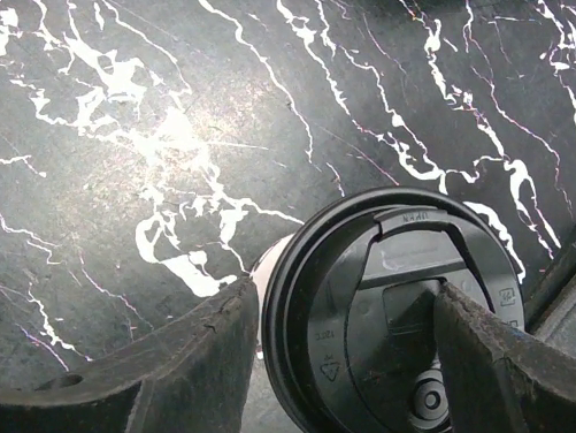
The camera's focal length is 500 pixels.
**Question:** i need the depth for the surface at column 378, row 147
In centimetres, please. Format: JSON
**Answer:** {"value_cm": 28.1}

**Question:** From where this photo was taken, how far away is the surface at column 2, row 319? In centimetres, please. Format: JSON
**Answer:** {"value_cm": 22.8}

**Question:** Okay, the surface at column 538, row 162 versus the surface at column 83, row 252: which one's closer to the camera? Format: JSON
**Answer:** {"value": "surface at column 83, row 252"}

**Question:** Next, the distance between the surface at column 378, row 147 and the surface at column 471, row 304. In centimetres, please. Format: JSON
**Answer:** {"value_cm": 17.6}

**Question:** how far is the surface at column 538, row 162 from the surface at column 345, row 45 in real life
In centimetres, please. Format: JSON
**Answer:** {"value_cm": 15.0}

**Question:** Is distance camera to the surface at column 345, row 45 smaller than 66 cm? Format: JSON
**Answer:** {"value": true}

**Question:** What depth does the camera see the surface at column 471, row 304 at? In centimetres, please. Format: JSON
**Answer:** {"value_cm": 11.6}

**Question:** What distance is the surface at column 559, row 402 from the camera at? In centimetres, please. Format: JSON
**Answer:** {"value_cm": 5.7}

